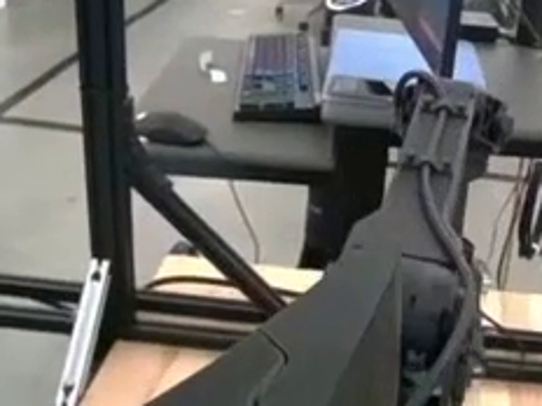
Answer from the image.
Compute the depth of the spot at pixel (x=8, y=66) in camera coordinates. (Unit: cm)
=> ~411.8 cm
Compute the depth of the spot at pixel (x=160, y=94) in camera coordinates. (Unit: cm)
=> ~143.8 cm
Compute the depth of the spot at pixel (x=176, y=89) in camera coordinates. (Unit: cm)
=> ~146.4 cm
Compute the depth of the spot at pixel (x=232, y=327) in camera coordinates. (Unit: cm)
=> ~95.1 cm
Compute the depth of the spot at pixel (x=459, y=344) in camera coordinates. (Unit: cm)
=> ~38.3 cm
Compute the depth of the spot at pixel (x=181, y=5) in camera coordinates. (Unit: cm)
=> ~516.7 cm
